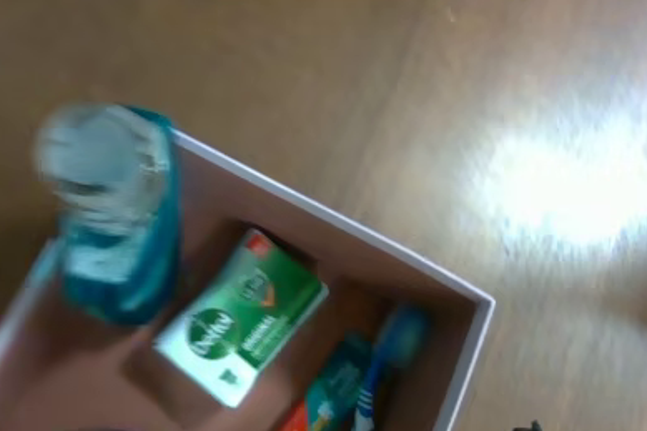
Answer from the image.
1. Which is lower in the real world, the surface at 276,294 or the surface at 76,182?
The surface at 276,294.
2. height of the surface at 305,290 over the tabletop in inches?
1.3 inches.
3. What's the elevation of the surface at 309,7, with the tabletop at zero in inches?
0.0 inches.
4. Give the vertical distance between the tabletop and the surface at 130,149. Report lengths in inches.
7.0 inches.
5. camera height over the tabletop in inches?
12.9 inches.
